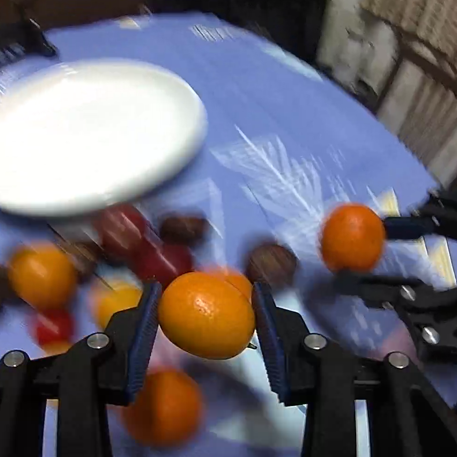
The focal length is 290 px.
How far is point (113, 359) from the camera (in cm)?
7.0
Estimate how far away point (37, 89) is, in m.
0.293
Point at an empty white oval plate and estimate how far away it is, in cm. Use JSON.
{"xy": [85, 133], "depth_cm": 27.3}
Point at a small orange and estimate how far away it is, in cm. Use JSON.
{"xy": [208, 316], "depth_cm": 9.2}
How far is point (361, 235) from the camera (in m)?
0.140
